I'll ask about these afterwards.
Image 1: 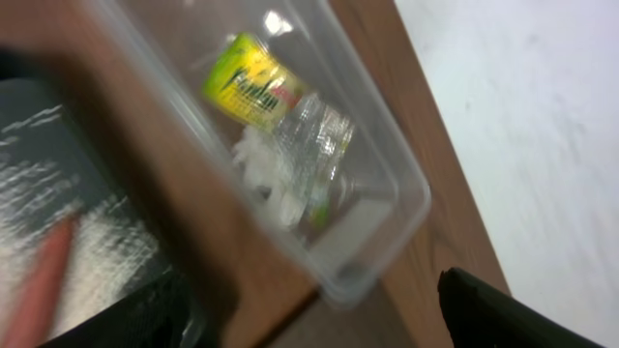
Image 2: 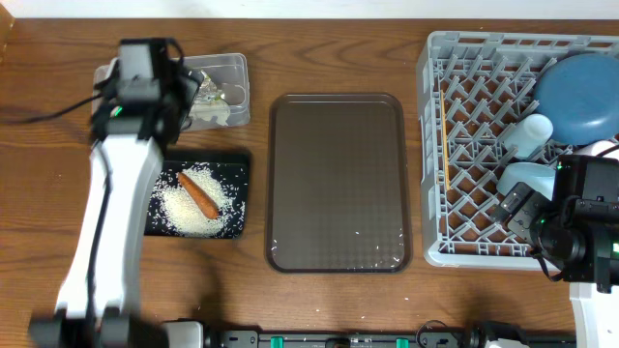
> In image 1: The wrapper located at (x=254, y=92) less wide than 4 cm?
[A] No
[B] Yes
A
